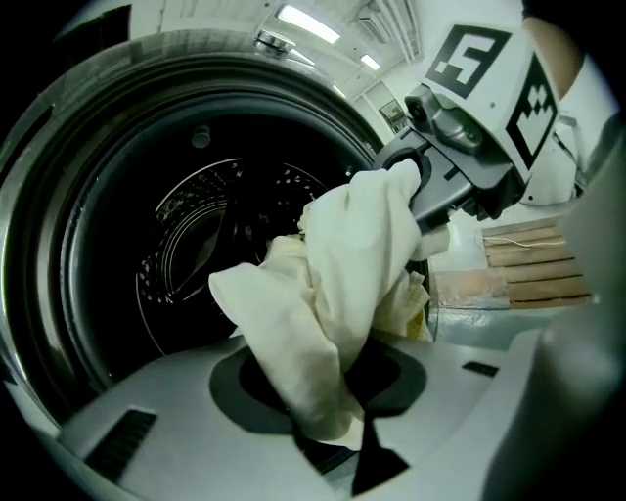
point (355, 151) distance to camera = 17.4 centimeters
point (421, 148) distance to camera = 9.0 centimeters
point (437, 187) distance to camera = 8.1 centimeters
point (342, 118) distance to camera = 15.2 centimeters
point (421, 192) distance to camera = 9.3 centimeters
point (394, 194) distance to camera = 9.4 centimeters
